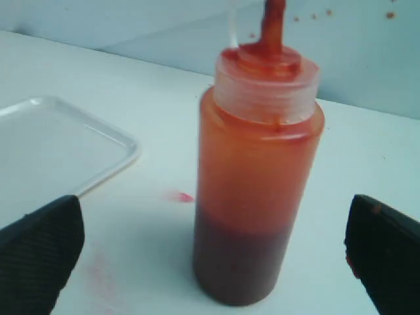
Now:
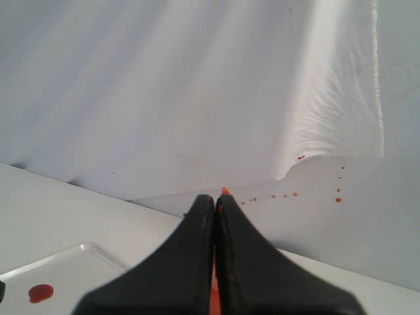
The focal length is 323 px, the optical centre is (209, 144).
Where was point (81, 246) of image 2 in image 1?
[32, 101]
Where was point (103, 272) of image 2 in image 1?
[66, 130]
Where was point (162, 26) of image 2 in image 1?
out of view
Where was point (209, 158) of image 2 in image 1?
out of view
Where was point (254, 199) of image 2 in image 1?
hidden
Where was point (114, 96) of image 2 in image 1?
out of view
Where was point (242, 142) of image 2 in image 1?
out of view
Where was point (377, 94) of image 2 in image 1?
out of view
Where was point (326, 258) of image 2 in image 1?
[360, 99]
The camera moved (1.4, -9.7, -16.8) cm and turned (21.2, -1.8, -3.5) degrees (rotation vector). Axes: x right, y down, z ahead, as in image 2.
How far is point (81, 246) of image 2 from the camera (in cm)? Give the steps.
In image 1: (32, 101)
Lens distortion: small
With the camera's turn undone = (32, 101) rotated by (-21.2, 1.8, 3.5) degrees = (42, 211)
Disparity in x = 42 − 81 = -39 px
Pixels from centre = 42 − 209 = -167 px
Depth = (focal length × move right − pixels from centre × move ahead) ÷ disparity = (323 × 1.4 − (-167) × (-16.8)) ÷ (-39) = (452.2 − 2805.6) ÷ (-39) = -2353.4 ÷ (-39) = 60.3 cm
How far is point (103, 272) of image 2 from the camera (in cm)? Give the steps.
In image 1: (66, 130)
Lens distortion: small
With the camera's turn undone = (66, 130) rotated by (-21.2, 1.8, 3.5) degrees = (69, 244)
Disparity in x = 69 − 103 = -34 px
Pixels from centre = 69 − 209 = -140 px
Depth = (focal length × move right − pixels from centre × move ahead) ÷ disparity = (323 × 1.4 − (-140) × (-16.8)) ÷ (-34) = (452.2 − 2352) ÷ (-34) = -1899.8 ÷ (-34) = 55.9 cm
